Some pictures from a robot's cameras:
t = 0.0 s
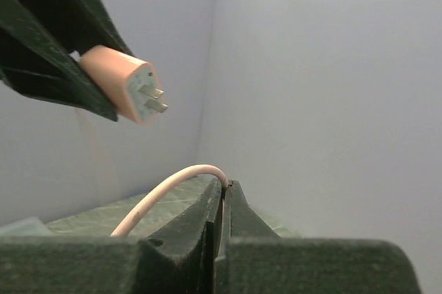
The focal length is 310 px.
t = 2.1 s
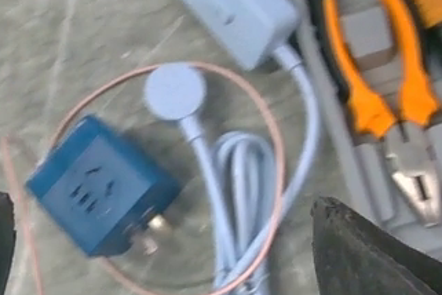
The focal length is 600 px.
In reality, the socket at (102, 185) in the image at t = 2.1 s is 69 millimeters wide.
